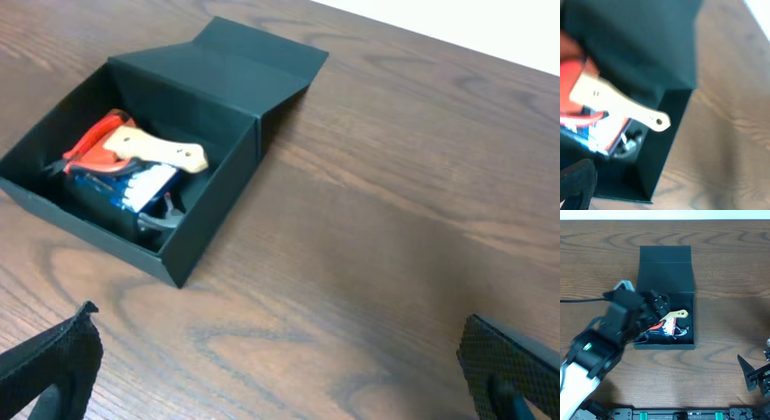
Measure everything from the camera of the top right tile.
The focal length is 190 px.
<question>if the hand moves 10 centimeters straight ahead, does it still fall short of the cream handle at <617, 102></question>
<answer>Yes.</answer>
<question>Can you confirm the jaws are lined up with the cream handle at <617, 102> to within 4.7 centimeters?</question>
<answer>No.</answer>
